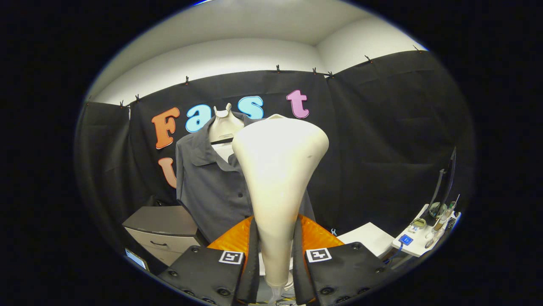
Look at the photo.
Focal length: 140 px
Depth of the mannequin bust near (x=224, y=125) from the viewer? 0.432 metres.
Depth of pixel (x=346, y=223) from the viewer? 1.200 metres.
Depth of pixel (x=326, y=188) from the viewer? 1.245 metres.
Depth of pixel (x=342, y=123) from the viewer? 1.168 metres.
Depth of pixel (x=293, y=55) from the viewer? 1.183 metres.
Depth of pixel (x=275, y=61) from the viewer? 1.113 metres.
